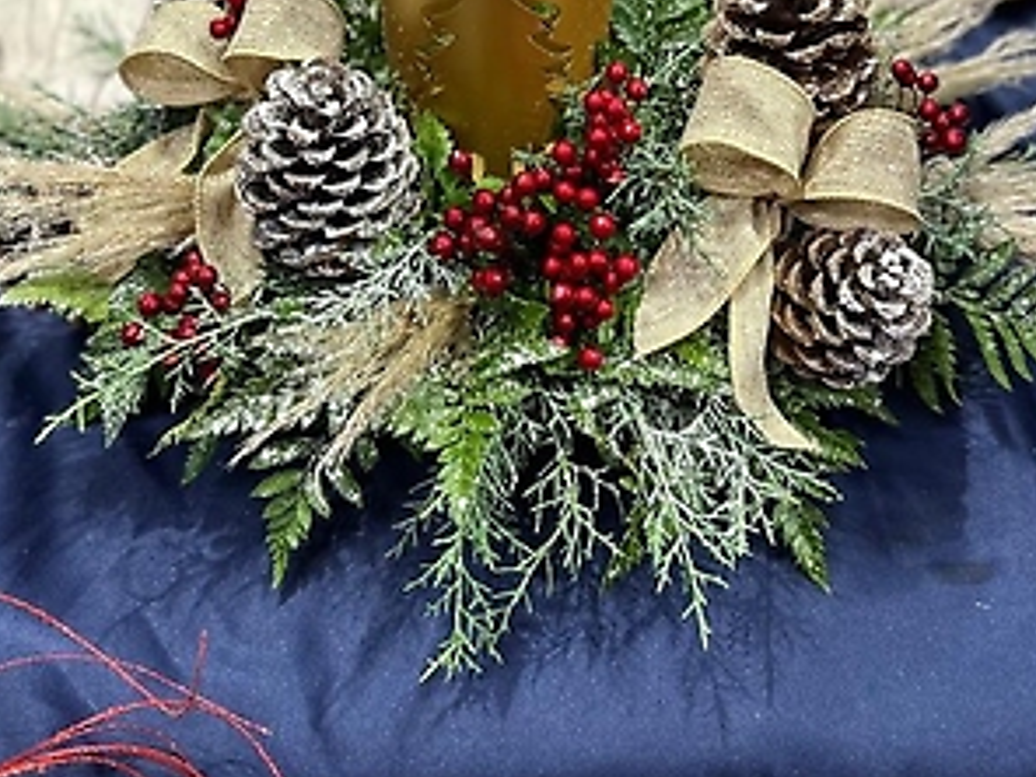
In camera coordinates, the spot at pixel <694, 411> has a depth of 903 millimeters.
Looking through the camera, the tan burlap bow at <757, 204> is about 905 millimeters away.
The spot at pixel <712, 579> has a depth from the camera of 895 millimeters.
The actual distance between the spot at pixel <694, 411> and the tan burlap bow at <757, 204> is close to 77 millimeters.
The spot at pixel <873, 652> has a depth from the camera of 882 millimeters.
